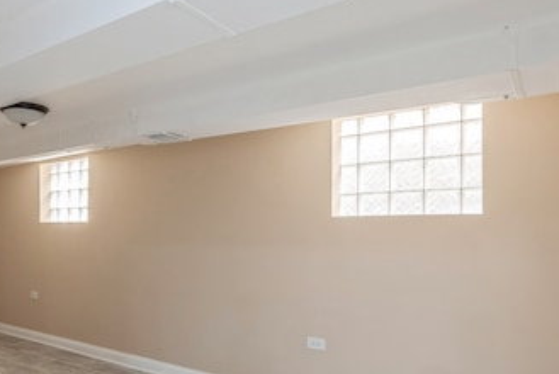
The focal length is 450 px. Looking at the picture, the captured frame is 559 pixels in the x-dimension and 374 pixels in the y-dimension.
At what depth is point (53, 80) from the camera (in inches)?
96.9

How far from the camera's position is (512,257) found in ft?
10.8

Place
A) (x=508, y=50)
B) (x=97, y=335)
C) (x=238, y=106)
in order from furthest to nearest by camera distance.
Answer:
(x=97, y=335)
(x=238, y=106)
(x=508, y=50)

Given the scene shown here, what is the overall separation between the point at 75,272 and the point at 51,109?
2.46m

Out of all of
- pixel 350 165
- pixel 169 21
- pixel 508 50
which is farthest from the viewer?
pixel 350 165

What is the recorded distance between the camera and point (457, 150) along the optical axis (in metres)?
3.60

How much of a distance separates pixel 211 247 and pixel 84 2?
2764mm

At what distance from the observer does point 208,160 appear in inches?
175

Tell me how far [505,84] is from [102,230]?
4089 mm

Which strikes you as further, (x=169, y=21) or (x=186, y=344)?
(x=186, y=344)

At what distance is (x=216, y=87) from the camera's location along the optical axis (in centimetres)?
327

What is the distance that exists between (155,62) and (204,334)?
268 centimetres

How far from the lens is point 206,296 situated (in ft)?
14.1

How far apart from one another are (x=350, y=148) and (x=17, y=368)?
4.12 meters

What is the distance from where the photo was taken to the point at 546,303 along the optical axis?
126 inches

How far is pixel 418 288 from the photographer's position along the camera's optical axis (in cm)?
351

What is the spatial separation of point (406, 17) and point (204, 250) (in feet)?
8.99

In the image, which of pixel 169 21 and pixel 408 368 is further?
pixel 408 368

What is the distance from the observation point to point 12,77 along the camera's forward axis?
2.37 metres

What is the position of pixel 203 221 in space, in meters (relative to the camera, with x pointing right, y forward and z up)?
(-0.78, 4.40, -0.35)

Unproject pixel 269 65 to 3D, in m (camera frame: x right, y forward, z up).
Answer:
(-0.10, 2.93, 0.73)

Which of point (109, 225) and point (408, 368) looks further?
point (109, 225)

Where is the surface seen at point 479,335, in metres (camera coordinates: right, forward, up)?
(1.30, 3.31, -1.03)
